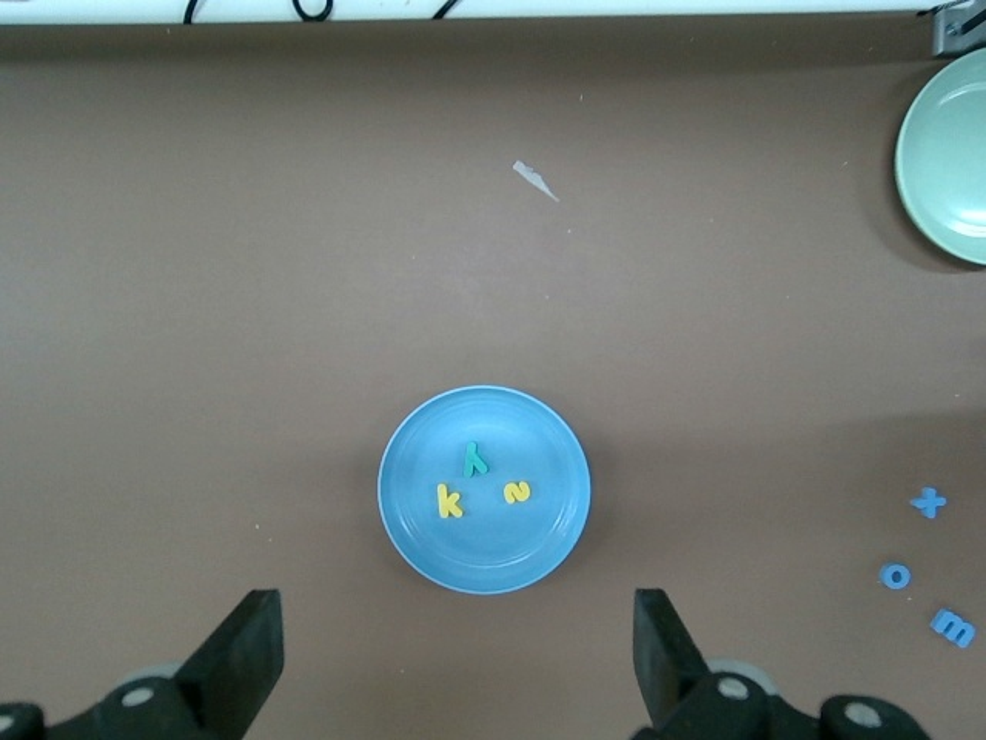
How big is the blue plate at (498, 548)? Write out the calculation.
Physical size ≈ 19.8 cm
Edge pixels: (378, 490), (589, 490)
Size in the image = 589 − 378 = 211 px
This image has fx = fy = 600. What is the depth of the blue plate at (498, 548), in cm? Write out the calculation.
Depth = focal length × physical size / size in the image = 600 × 19.8 / 211 = 56.3 cm
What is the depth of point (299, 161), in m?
0.568
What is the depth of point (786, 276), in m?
0.570
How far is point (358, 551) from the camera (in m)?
0.585
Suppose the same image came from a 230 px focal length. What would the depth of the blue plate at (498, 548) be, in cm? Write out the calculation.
Depth = focal length × physical size / size in the image = 230 × 19.8 / 211 = 21.6 cm
